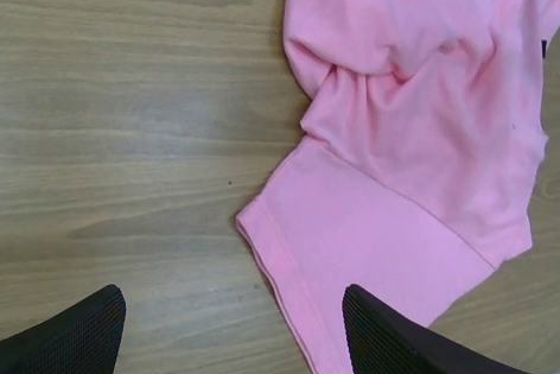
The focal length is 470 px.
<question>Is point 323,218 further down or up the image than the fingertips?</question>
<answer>up</answer>
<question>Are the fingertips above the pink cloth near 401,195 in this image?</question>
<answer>no</answer>
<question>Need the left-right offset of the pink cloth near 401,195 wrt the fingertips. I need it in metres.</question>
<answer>0.122 to the right</answer>
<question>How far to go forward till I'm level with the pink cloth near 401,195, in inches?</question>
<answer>6.6</answer>
